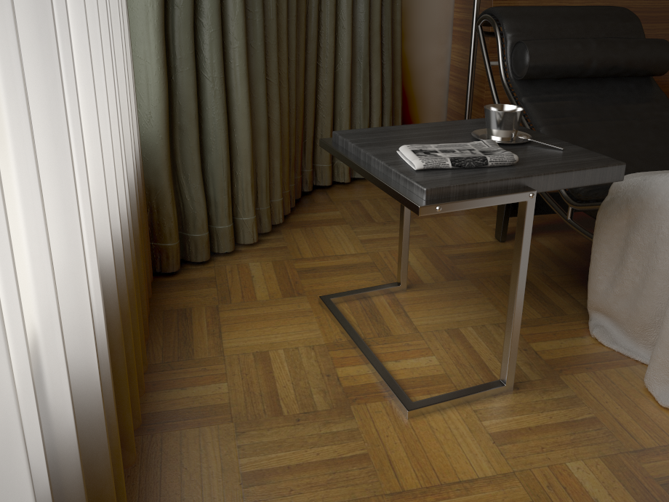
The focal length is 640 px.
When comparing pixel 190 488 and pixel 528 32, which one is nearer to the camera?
pixel 190 488

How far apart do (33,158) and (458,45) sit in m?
2.84

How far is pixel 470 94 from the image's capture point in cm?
258

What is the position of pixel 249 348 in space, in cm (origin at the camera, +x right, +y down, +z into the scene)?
(-22, 25, 168)

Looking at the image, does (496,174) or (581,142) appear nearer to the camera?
(496,174)

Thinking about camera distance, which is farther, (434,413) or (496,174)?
(434,413)

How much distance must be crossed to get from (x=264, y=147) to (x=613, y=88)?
48.8 inches

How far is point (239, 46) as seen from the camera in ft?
6.44

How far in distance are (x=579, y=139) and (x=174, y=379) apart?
141 centimetres

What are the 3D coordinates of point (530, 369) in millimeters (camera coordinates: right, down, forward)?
(481, 288, 1613)

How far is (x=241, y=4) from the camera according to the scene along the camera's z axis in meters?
1.92

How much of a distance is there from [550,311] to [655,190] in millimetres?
492

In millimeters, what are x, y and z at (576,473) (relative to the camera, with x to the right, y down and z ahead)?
(470, 431, 1299)

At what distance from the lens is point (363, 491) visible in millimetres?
1253

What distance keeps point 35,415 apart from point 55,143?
27cm

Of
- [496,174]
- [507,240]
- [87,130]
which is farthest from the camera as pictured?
[507,240]

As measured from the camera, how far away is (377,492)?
4.11 ft

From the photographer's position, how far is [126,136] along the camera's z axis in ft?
4.66

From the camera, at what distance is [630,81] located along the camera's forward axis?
224 centimetres

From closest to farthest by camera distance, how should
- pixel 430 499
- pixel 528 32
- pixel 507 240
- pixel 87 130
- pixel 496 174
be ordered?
pixel 87 130 < pixel 430 499 < pixel 496 174 < pixel 528 32 < pixel 507 240

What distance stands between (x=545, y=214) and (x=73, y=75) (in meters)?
1.92

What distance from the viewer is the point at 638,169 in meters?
1.98

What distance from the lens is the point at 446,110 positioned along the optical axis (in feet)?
11.0
